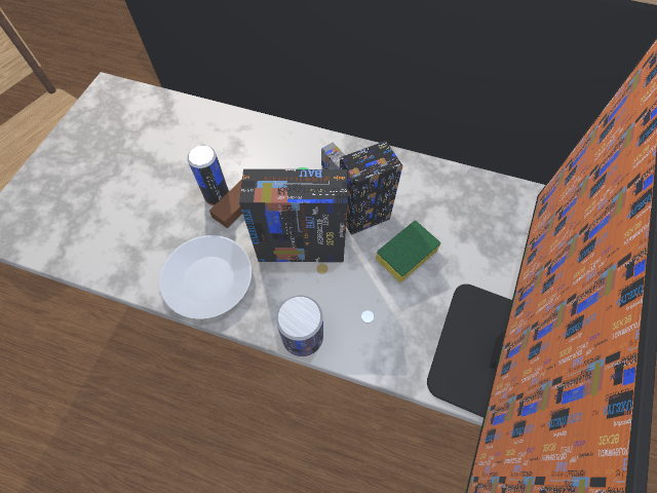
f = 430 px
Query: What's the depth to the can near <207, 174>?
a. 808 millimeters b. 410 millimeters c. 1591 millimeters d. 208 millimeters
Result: a. 808 millimeters
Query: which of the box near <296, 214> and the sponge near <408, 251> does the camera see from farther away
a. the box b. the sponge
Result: b. the sponge
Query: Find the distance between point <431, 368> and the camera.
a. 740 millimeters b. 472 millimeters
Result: a. 740 millimeters
